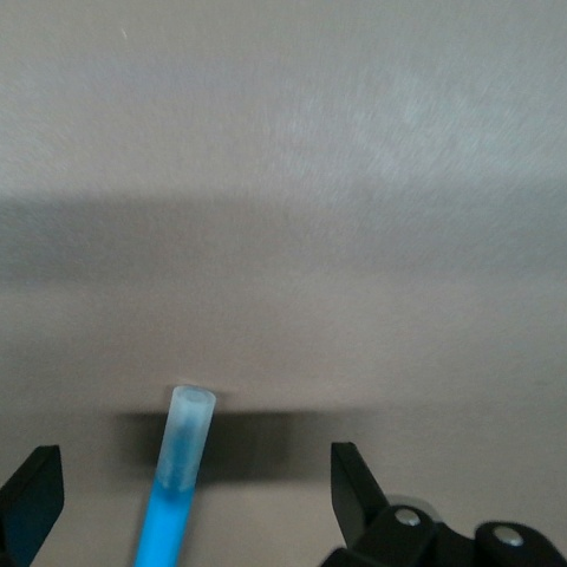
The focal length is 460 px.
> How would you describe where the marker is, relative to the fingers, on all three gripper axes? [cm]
left by 0.8 cm; down by 0.8 cm; forward by 0.0 cm
